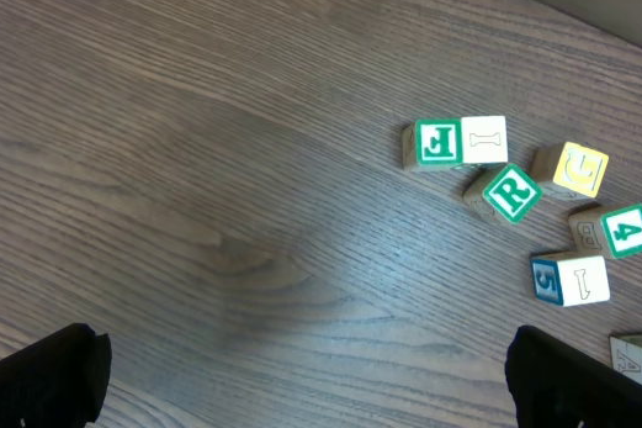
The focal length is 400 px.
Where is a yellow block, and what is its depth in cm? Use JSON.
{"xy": [583, 162], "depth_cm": 25.5}
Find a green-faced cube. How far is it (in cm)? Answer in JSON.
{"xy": [504, 194], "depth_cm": 25.5}
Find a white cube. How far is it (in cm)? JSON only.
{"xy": [569, 273], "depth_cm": 25.2}
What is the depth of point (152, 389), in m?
0.28
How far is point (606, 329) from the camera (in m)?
0.28
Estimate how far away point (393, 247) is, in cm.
28.3
